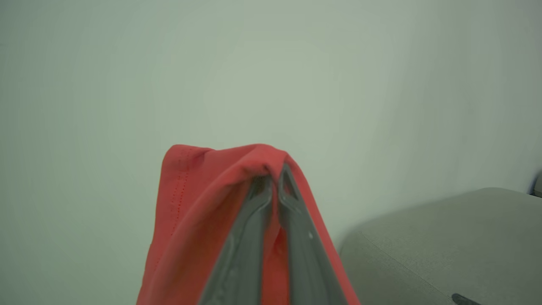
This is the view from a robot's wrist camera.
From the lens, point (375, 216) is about 75.4 centimetres away.
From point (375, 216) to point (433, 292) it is 33.3 centimetres.
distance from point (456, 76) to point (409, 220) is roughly 55.9 centimetres
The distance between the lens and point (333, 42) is 50.3 centimetres.
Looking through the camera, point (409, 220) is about 65.8 centimetres away.
